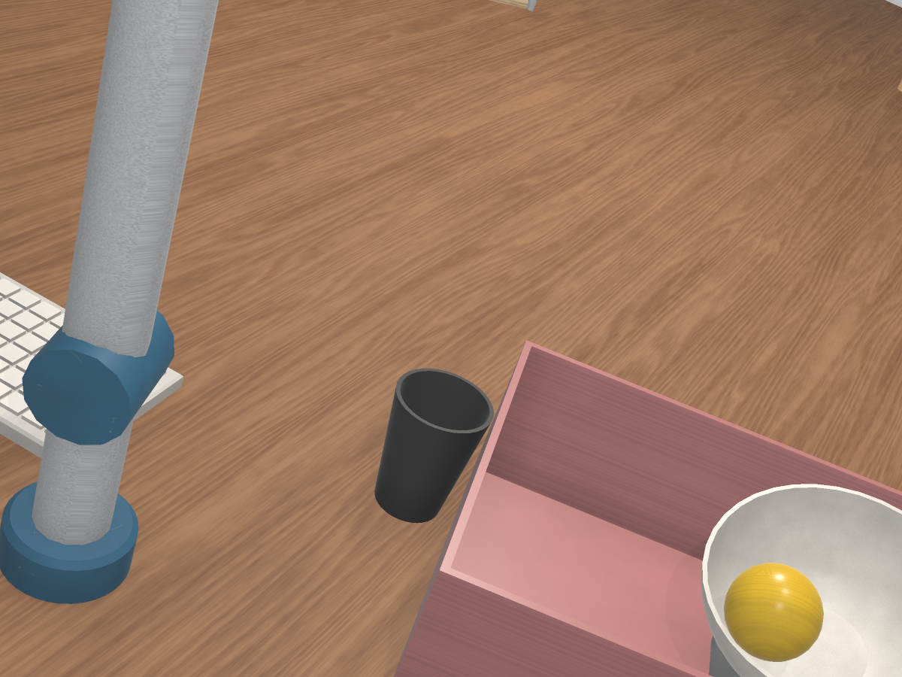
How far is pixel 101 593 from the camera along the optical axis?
2.338 feet

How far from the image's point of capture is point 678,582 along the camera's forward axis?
35.01 inches

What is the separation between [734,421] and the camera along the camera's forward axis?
3.625 feet

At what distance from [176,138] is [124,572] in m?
0.285

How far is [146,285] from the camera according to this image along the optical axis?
61.4cm

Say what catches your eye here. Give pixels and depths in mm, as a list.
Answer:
- ball (773, 612): 694 mm

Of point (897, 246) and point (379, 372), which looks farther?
point (897, 246)

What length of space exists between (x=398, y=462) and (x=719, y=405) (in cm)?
40.4

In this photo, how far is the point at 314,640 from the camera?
2.437ft

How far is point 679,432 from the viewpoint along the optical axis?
34.32 inches

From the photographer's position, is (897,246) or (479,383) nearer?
(479,383)

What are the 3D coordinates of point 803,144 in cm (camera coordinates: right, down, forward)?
(52.3, -28.9, 182.1)

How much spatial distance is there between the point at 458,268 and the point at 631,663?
59.0cm

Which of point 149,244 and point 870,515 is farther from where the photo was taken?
point 870,515

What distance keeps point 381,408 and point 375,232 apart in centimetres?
28.1

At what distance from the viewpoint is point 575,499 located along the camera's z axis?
36.20 inches

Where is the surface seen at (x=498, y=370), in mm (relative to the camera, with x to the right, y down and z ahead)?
(41, 27, 1054)

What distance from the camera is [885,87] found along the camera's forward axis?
224.0 cm
